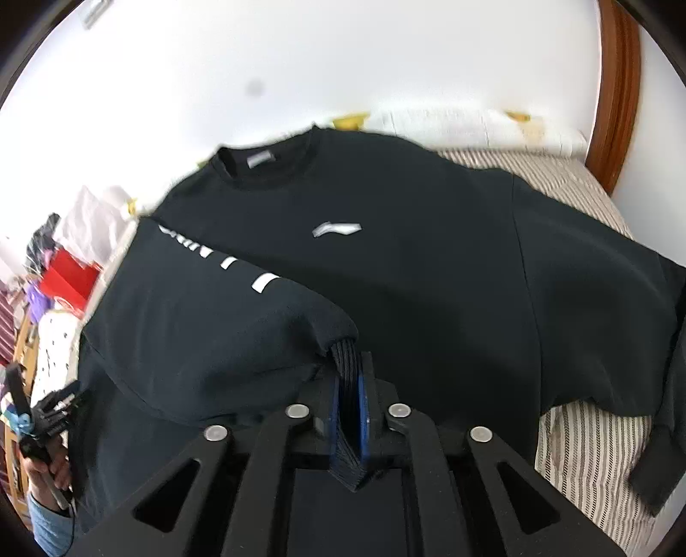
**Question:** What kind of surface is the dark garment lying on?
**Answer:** It is lying on a surface covered with striped beige fabric, like a bed.

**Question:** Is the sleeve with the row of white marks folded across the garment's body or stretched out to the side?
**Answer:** Folded across the body

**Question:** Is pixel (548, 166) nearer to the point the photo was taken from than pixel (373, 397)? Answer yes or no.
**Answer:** no

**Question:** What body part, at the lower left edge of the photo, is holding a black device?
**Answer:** Hand

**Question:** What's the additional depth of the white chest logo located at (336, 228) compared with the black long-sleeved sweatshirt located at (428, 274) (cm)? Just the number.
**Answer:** 5.8

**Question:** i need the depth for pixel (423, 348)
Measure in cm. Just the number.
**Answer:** 16.3

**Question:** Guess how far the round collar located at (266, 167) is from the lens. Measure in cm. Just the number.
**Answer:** 32.9

